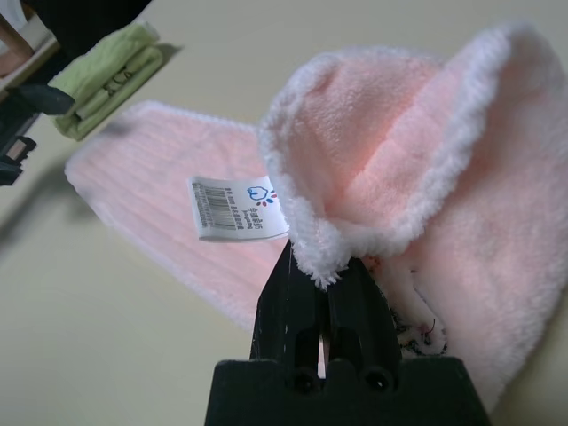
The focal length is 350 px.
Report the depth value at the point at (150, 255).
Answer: 9.7 inches
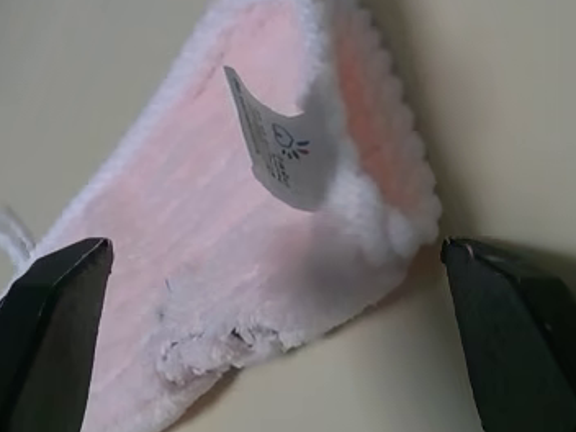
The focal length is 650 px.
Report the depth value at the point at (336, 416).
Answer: 5.9 inches
